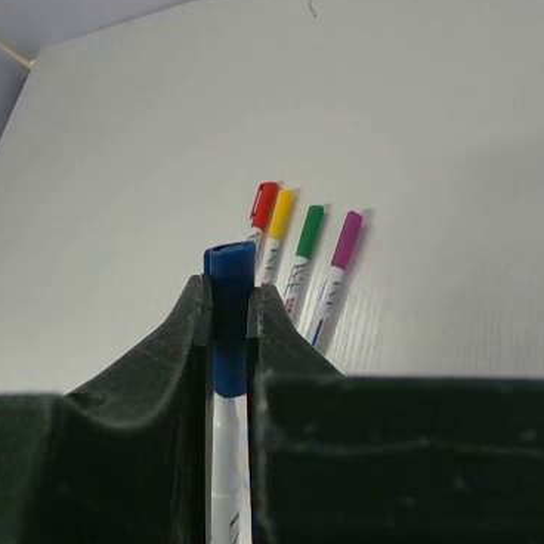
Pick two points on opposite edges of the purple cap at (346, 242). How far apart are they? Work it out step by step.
Physical size ≈ 4.1 cm
Edge pixels: (338, 268), (356, 213)
Apparent size = √((356 − 338)² + (268 − 213)²) = 58 px
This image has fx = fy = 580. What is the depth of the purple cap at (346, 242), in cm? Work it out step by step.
Depth = focal length × physical size ÷ apparent size = 580 × 4.1 ÷ 58 = 41.0 cm
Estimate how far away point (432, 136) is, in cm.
41.8
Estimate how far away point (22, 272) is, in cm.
63.3
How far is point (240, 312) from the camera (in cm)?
13.7
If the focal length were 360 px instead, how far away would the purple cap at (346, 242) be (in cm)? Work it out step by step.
Depth = focal length × physical size ÷ apparent size = 360 × 4.1 ÷ 58 = 25.4 cm
